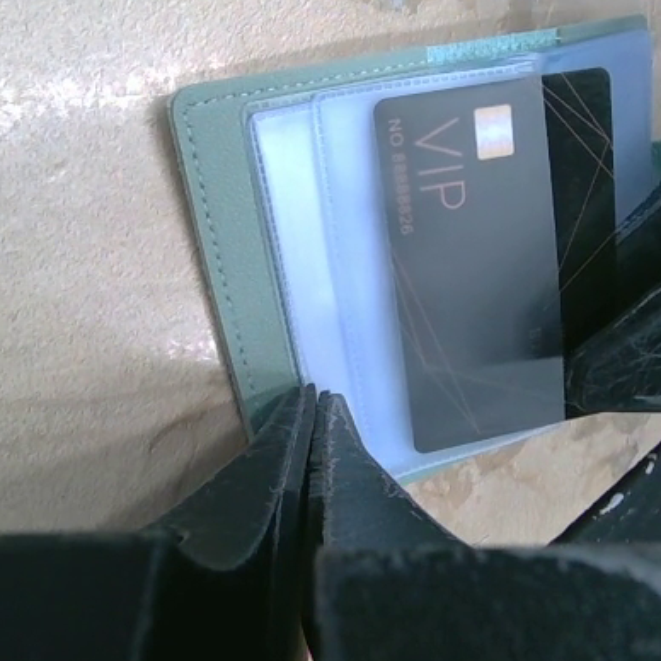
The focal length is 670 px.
**Question:** On which side, left or right, of the fingers is the card holder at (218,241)?
A: left
B: right
**Answer:** A

**Question:** If the hand keeps moving straight where it points, how far until the fingertips are level with the card holder?
**Answer:** 0.016 meters

**Question:** Find: distance between gripper tips and the dark card.
A: 0.046 meters
B: 0.087 meters
**Answer:** A

